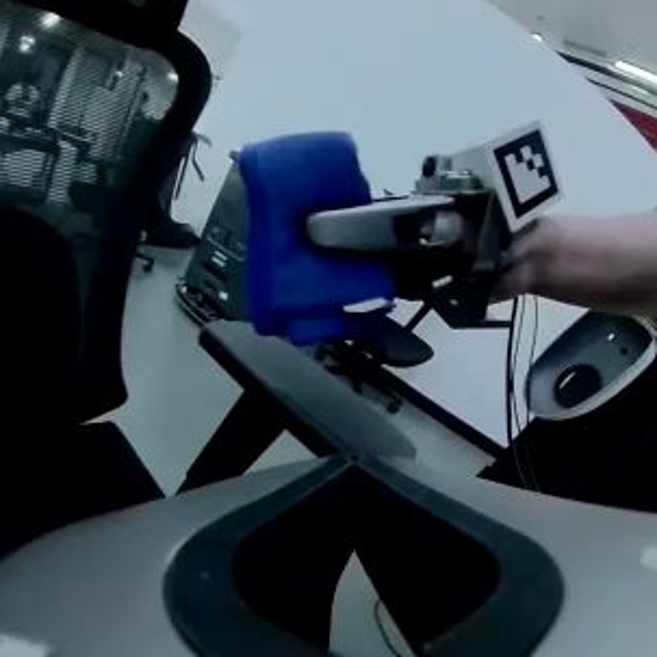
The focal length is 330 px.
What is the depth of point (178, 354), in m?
1.584
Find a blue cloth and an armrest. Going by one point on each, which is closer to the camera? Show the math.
Blue cloth: at (304, 289), depth ≈ 21.1 cm
Armrest: at (313, 404), depth ≈ 27.3 cm
Depths: 21.1 < 27.3
Closer: blue cloth
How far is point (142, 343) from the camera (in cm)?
150.6
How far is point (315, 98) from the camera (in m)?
2.381
